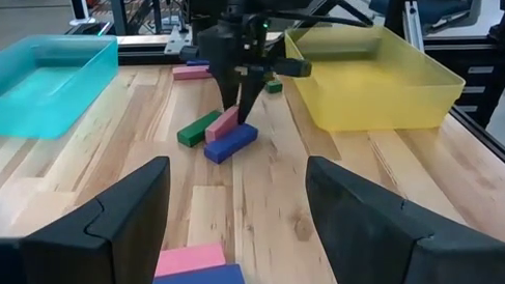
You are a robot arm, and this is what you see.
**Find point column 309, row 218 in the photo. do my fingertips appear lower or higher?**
The fingertips are higher in the photo.

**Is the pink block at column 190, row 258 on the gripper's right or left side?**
Left.

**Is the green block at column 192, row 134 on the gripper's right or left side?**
Left.

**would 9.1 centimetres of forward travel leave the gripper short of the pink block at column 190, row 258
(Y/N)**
Y

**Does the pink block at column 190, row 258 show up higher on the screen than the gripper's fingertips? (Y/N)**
N.

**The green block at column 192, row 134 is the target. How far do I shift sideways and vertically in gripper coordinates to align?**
It's 1.4 inches left and 4.6 inches down in the gripper's frame.

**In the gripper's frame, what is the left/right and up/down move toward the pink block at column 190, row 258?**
Aligning the claw with the pink block at column 190, row 258 in gripper coordinates takes 1.1 inches left and 6.0 inches down.

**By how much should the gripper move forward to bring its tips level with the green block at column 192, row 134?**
Around 12.0 inches forward.

